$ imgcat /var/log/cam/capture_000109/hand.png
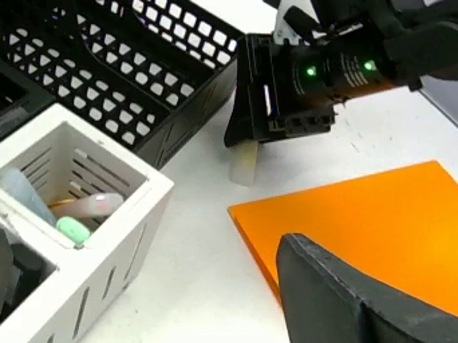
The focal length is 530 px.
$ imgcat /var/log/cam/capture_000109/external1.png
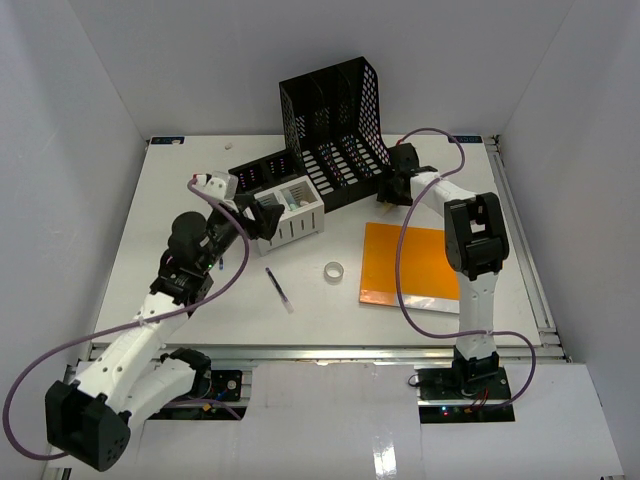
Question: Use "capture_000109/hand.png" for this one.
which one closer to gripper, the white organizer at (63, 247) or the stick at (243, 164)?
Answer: That would be the white organizer.

